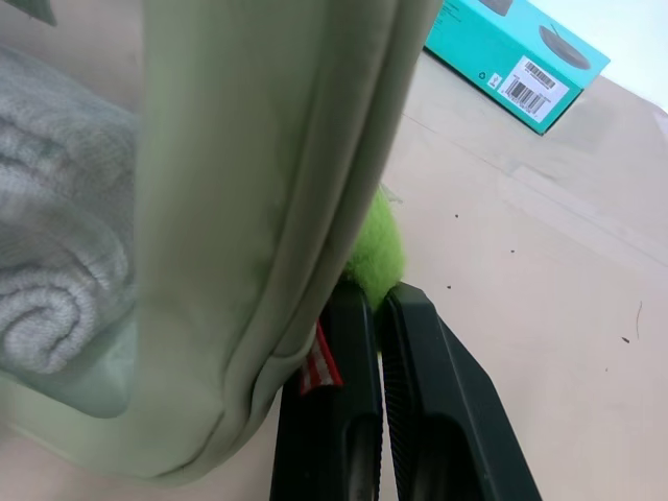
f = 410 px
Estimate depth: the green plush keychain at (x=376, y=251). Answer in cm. 8.1
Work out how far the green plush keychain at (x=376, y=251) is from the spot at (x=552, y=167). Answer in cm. 30.0
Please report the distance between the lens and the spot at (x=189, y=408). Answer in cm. 7.5
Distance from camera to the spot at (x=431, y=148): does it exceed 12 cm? yes
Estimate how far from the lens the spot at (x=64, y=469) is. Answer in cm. 9.8
